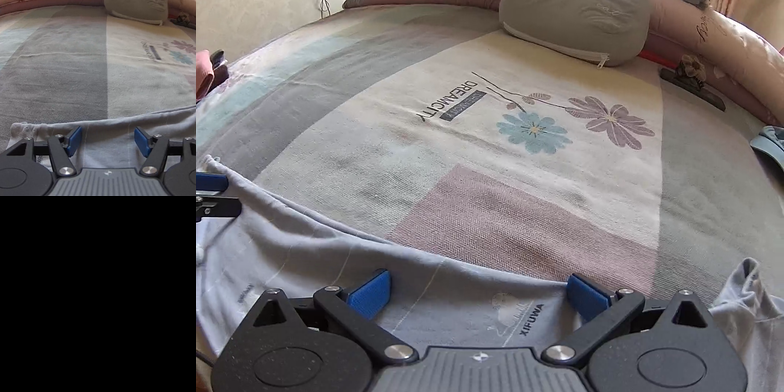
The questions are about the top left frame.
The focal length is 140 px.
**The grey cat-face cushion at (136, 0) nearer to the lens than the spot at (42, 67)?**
no

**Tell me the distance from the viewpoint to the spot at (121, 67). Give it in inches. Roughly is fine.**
10 in.

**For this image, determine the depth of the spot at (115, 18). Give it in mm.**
Roughly 502 mm.

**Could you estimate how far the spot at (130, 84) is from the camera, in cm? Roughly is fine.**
It's roughly 23 cm from the lens.

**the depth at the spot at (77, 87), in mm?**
The camera is 223 mm from the spot at (77, 87).

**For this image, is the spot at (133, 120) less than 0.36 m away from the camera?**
yes

